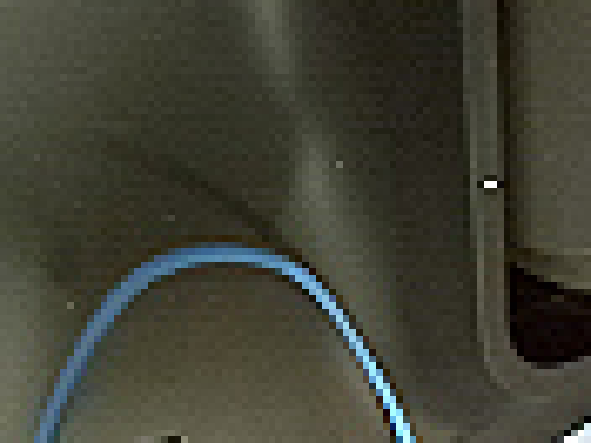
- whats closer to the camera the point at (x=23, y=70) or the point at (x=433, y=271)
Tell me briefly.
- Closer: the point at (x=23, y=70)
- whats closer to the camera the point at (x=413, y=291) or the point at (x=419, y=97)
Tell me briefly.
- Closer: the point at (x=419, y=97)
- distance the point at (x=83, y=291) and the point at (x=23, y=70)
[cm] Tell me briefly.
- Roughly 5.4 centimeters.
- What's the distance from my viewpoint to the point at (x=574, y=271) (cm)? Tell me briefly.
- Around 15.9 centimeters.
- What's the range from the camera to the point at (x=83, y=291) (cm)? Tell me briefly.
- 14.5 centimeters or so.
